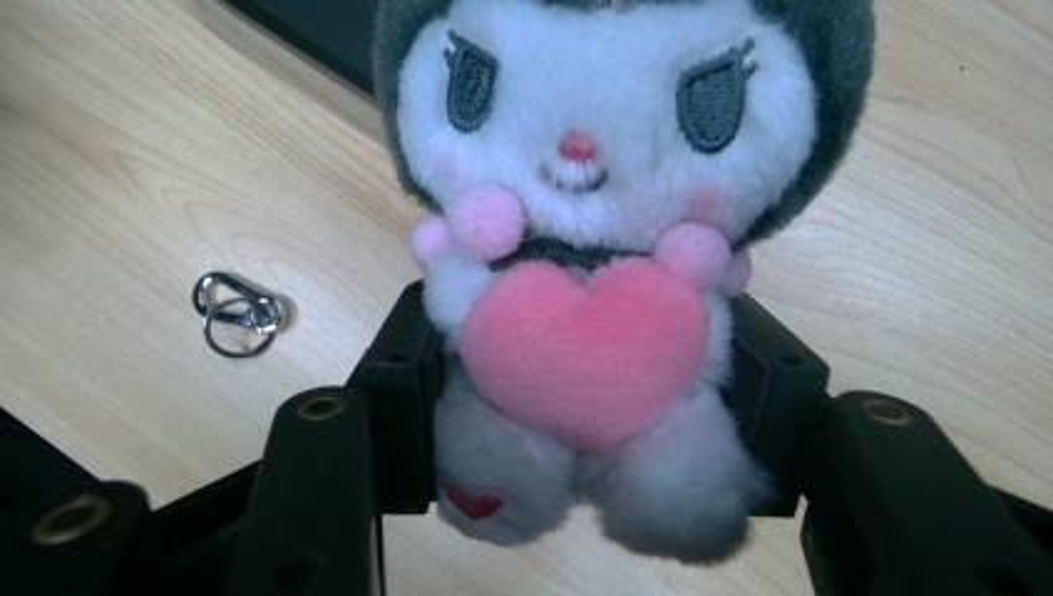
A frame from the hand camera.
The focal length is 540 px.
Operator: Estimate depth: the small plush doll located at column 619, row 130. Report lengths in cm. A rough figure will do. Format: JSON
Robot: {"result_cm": 7}
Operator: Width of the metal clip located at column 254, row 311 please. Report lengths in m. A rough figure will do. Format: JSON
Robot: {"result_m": 0.05}
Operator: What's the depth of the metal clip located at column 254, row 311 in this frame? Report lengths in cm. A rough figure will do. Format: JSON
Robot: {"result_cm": 26}
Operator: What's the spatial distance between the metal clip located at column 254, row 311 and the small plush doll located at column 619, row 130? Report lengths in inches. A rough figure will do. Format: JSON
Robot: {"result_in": 9}
